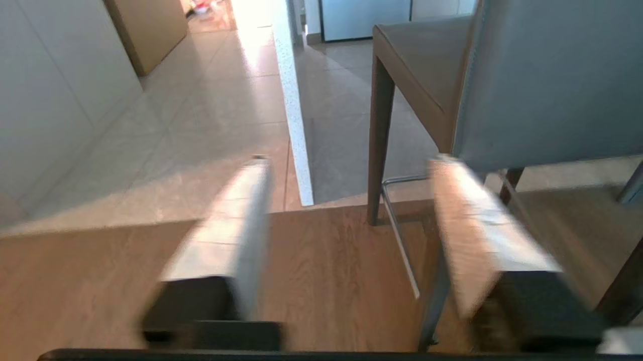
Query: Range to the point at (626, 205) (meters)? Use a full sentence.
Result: From the lens, the point at (626, 205) is about 0.980 metres away.
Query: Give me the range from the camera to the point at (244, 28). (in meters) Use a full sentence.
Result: The point at (244, 28) lies at roughly 2.804 metres from the camera.
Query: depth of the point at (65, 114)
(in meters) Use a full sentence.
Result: From the viewpoint of this photo, the point at (65, 114) is 1.322 metres away.
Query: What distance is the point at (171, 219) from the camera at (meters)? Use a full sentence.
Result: The camera depth at the point at (171, 219) is 1.089 metres.
